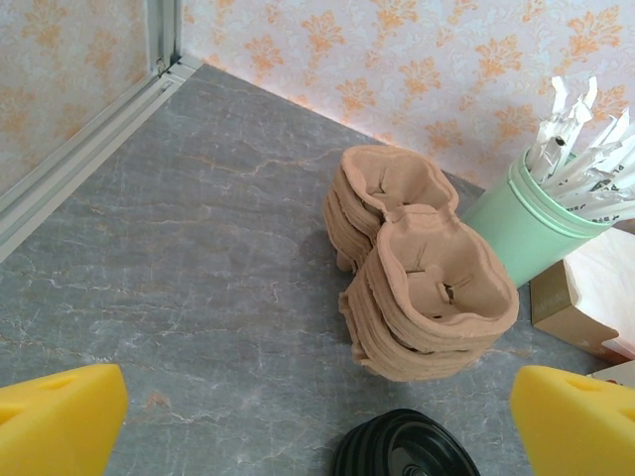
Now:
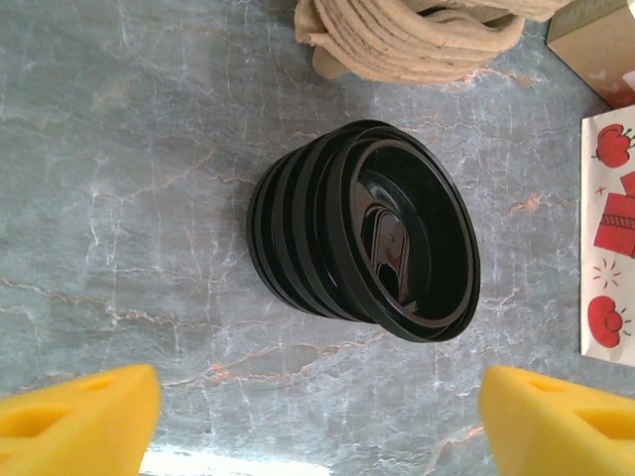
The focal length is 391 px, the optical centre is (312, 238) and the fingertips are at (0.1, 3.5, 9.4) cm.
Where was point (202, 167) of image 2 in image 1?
[300, 439]
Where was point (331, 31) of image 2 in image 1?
[372, 358]
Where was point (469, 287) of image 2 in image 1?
out of view
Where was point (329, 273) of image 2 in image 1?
out of view
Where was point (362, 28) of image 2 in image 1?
[387, 359]
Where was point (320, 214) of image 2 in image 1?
[373, 475]
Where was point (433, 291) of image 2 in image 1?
out of view
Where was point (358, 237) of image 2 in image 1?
out of view
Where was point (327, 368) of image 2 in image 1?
out of view
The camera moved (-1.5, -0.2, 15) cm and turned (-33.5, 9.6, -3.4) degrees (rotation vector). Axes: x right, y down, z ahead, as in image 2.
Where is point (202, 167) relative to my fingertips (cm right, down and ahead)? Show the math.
Same point in image 1: (300, 439)
Lens distortion: small
With the camera's turn undone = (300, 439) rotated by (33.5, -9.6, 3.4) degrees = (232, 193)
Disparity in x = 232 - 202 = 30 px
Pixels from centre = 232 - 312 = -80 px
Depth = (focal length × move right - pixels from centre × move ahead) / disparity = (391 × (-1.5) - (-80) × 15) / 30 = (-586.5 - (-1200)) / 30 = 613.5 / 30 = 20.4 cm
Right of the camera = (x - centre x) × depth / focal length = (202 - 312) × 20.4 / 391 = -5.7 cm
Down from the camera = (y - centre y) × depth / focal length = (167 - 238) × 20.4 / 391 = -3.7 cm
From the fingertips = (right, down, depth) - fingertips = (-5.7, -3.7, 20.4) - (0.1, 3.5, 9.4) = (-5.8, -7.2, 11.0) cm
Would the fingertips close on that exact spot? no
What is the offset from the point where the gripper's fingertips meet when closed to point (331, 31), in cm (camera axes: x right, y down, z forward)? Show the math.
Same point in image 1: (372, 358)
Lens distortion: small
With the camera's turn undone = (372, 358) rotated by (33.5, -9.6, 3.4) degrees = (304, 124)
Disparity in y = 124 - 31 = 93 px
Pixels from centre = 124 - 238 = -114 px
Depth = (focal length × move down - pixels from centre × move ahead) / disparity = (391 × (-0.2) - (-114) × 15) / 93 = (-78.2 - (-1710)) / 93 = 1631.8 / 93 = 17.5 cm
Right of the camera = (x - centre x) × depth / focal length = (331 - 312) × 17.5 / 391 = 0.9 cm
Down from the camera = (y - centre y) × depth / focal length = (31 - 238) × 17.5 / 391 = -9.3 cm
From the fingertips = (right, down, depth) - fingertips = (0.9, -9.3, 17.5) - (0.1, 3.5, 9.4) = (0.8, -12.8, 8.1) cm
Would the fingertips close on that exact spot? no
